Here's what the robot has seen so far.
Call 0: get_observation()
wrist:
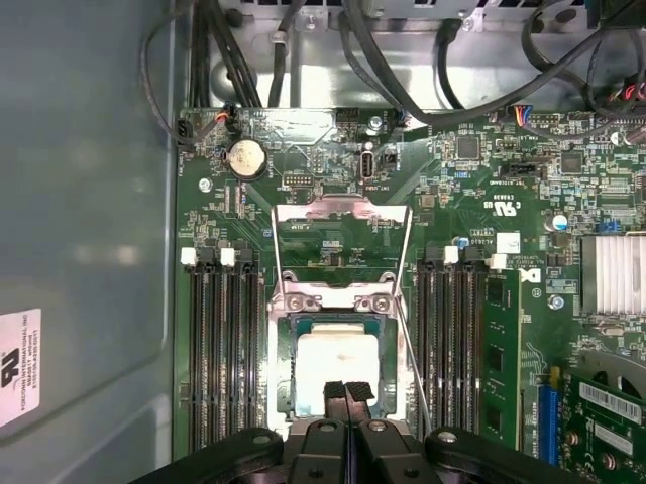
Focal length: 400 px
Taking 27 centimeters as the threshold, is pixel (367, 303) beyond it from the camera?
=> nope
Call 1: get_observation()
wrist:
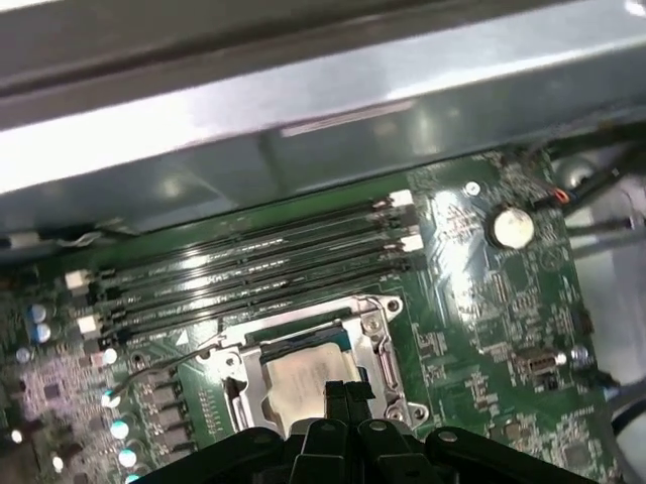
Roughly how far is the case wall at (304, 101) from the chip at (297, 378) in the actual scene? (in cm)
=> 14 centimeters
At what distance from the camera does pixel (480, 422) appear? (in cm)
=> 20 centimeters
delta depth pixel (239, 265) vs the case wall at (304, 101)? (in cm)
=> 11 centimeters
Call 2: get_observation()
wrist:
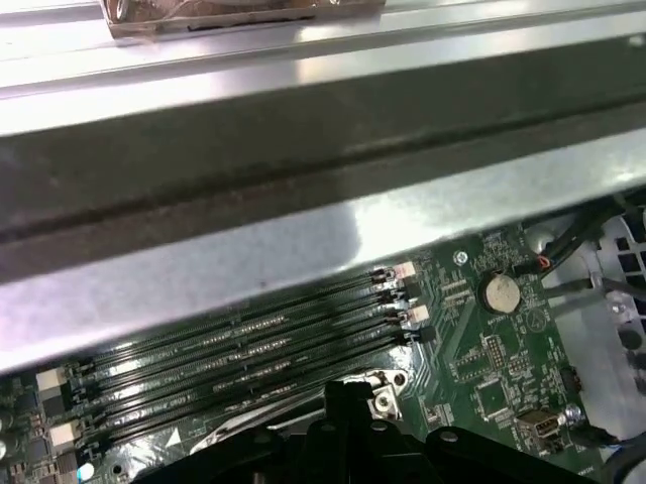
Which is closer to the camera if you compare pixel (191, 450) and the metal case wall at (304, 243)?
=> the metal case wall at (304, 243)
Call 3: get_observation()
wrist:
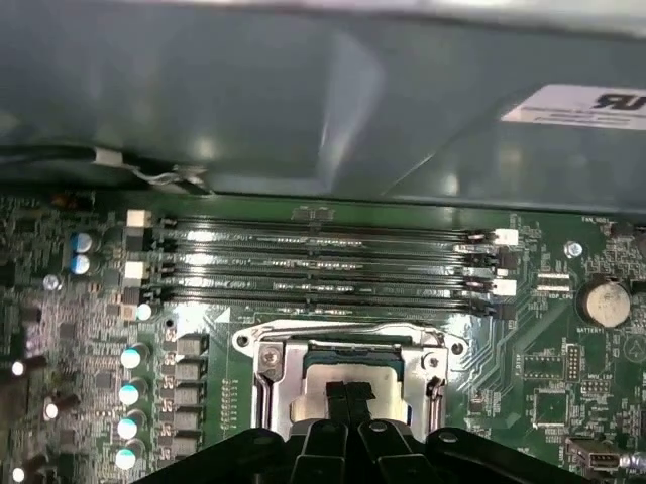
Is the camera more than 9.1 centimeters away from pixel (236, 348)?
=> yep
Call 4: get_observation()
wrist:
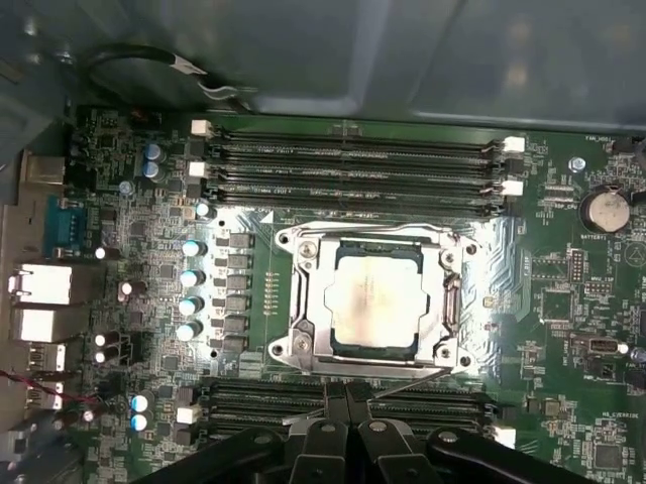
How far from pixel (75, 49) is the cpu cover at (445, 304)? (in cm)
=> 19 centimeters
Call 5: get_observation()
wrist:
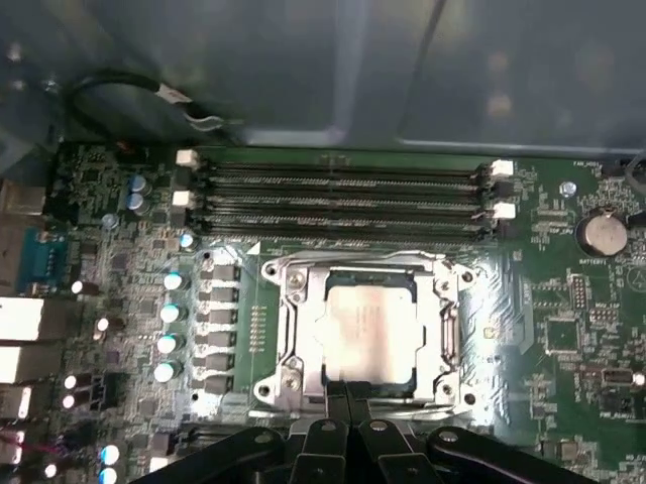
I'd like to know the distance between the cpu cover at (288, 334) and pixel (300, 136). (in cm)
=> 10 centimeters
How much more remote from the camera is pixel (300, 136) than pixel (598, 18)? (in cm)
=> 9 centimeters
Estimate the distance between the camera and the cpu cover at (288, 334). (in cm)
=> 18 centimeters
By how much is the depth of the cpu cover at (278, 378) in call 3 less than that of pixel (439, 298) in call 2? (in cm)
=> 3 centimeters
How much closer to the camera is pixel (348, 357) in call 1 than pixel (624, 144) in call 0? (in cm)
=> 3 centimeters
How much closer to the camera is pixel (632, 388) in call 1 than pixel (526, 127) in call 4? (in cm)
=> 3 centimeters
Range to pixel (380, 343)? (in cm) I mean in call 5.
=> 18 centimeters
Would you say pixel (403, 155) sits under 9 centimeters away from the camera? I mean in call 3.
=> nope
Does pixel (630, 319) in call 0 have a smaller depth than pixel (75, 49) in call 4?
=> nope
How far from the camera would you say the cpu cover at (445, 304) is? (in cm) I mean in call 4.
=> 19 centimeters
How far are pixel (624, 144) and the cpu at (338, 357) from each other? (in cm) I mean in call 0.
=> 20 centimeters
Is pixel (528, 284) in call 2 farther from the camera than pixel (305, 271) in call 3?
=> yep
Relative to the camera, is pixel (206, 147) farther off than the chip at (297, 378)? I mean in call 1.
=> nope
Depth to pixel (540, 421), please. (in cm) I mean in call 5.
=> 18 centimeters
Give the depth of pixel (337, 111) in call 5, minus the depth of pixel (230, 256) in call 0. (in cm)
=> -3 centimeters
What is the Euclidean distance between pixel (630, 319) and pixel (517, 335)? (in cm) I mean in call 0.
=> 9 centimeters
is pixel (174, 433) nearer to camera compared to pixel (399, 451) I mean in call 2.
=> nope
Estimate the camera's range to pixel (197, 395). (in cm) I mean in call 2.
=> 17 centimeters
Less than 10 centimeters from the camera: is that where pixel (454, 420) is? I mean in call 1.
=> nope
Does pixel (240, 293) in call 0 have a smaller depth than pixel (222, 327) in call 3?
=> nope
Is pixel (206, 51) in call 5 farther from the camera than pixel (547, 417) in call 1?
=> nope
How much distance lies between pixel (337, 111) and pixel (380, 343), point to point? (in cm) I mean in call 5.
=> 10 centimeters
